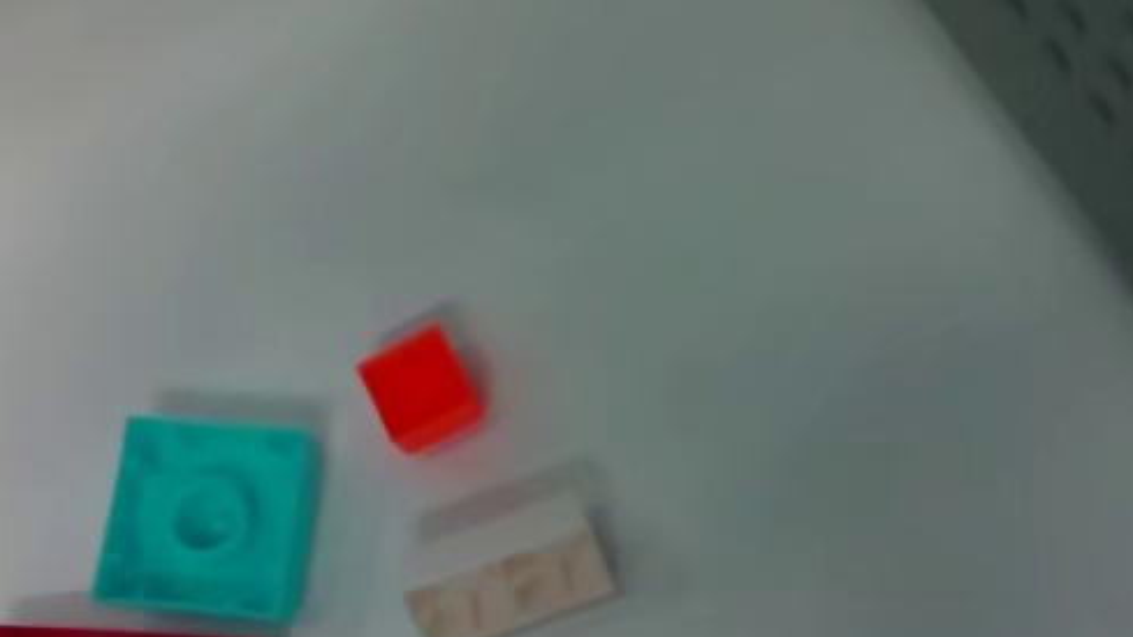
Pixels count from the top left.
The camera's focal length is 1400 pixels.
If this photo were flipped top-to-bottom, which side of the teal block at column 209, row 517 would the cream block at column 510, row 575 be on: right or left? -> right
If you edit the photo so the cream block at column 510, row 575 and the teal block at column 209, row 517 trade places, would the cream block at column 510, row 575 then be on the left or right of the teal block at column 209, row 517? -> left
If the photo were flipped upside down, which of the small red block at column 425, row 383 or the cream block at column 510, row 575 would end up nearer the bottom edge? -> the small red block
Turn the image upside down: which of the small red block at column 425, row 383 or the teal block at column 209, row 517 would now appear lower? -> the small red block
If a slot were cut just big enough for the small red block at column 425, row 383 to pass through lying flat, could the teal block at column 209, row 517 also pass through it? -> no
